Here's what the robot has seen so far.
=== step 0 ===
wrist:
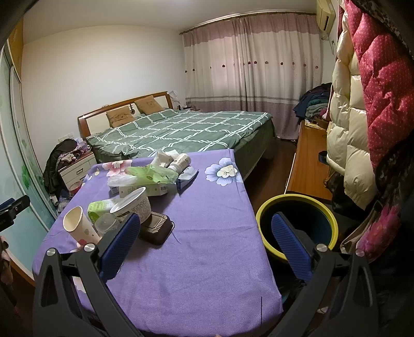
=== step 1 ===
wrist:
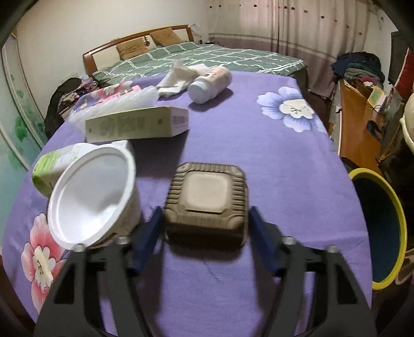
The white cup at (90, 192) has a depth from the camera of 0.4 ft.
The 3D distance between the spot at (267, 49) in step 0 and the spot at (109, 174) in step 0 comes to 10.2 ft.
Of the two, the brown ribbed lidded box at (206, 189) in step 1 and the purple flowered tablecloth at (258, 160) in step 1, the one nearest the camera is the brown ribbed lidded box.
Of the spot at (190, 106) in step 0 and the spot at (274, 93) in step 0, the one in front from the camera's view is the spot at (274, 93) in step 0.
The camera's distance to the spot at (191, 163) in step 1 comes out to 0.4 ft.
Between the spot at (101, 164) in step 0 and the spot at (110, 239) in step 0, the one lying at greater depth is the spot at (101, 164) in step 0.
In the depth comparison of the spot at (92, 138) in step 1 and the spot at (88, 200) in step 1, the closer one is the spot at (88, 200) in step 1.
